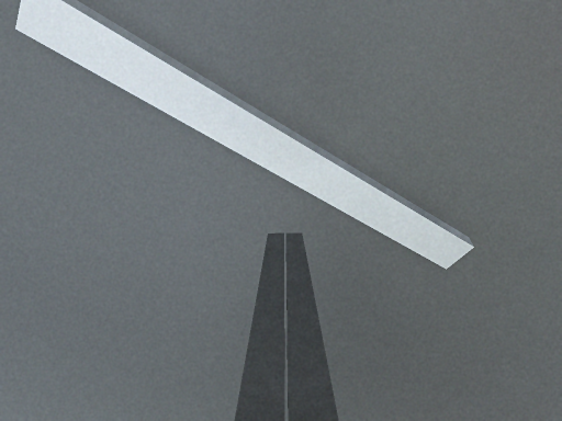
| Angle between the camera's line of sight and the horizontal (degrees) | 54° |
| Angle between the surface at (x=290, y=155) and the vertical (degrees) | 90° |
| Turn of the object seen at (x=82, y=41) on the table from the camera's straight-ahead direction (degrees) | 61° |
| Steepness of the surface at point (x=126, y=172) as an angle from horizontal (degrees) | 0° |
